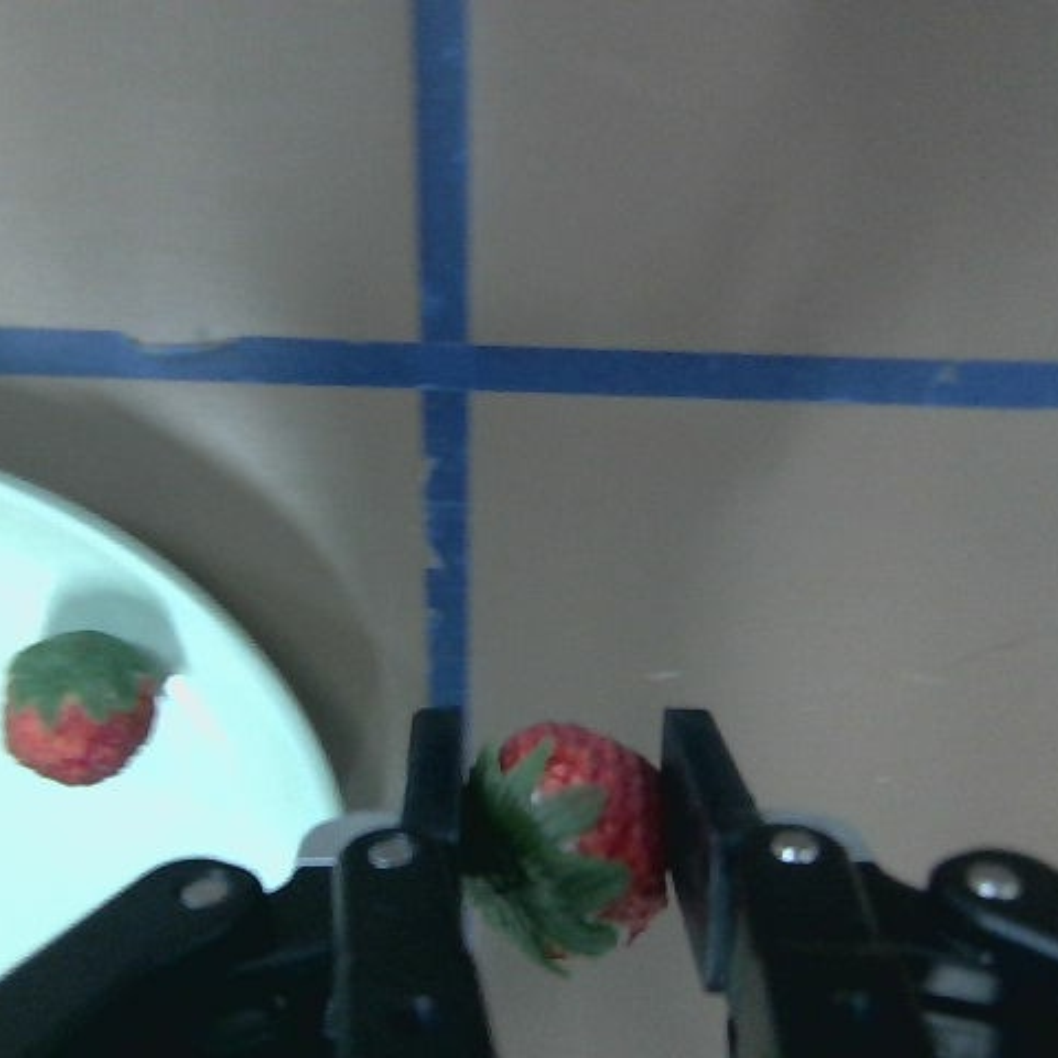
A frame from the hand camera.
Width across the strawberry at (80, 695), please.
a) 5.7 cm b) 2.9 cm
Answer: b
Quick one: depth of the strawberry at (80, 695)?
a) 20.7 cm b) 34.0 cm
Answer: a
